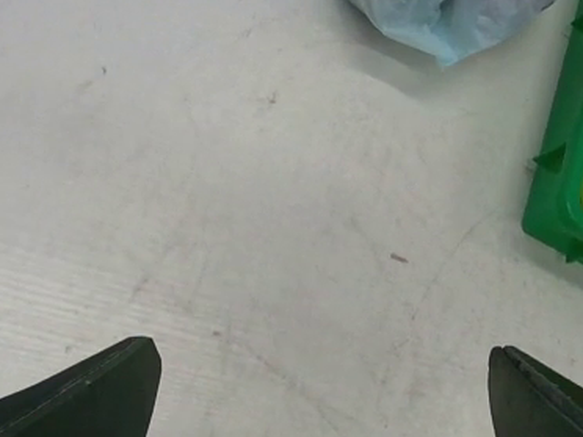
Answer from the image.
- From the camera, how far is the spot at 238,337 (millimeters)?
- It's about 339 mm away.
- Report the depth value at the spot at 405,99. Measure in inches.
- About 16.4 in.
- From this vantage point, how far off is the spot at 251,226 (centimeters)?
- I'd estimate 35.9 cm.
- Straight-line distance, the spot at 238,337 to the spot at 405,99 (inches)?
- My estimate is 7.6 in.
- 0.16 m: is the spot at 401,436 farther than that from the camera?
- Yes
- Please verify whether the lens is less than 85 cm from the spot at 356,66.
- Yes
